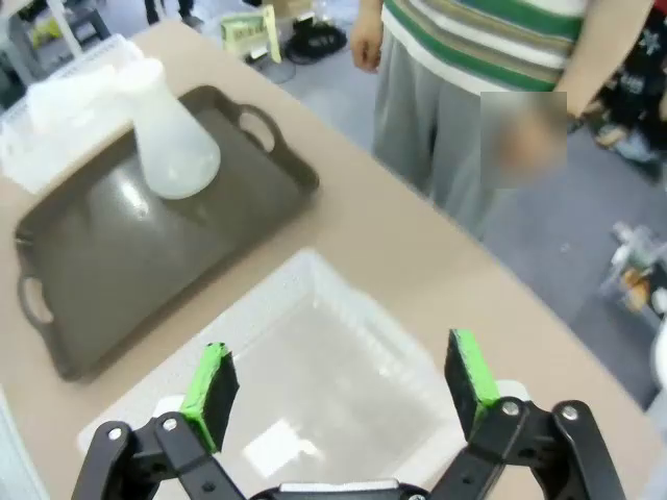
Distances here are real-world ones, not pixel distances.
**Question:** Quick check: how far is the spot at column 294, row 94 from the spot at column 351, row 373?
**Answer:** 1.678 m

**Question:** Tell me the distance between the camera and the spot at column 230, row 111.
**Answer:** 0.506 m

**Question:** I want the one farther from the camera, the spot at column 614, row 151 or the spot at column 351, row 373.
**Answer:** the spot at column 614, row 151

**Question:** Estimate how far from the lens the spot at column 552, row 168 is.
**Answer:** 1.555 m

**Question:** Which one is closer to the lens, the spot at column 178, row 298 or the spot at column 294, row 94, in this image?
**Answer:** the spot at column 178, row 298

**Question:** What's the distance from my viewpoint to the spot at column 445, row 299?
**Answer:** 0.393 m

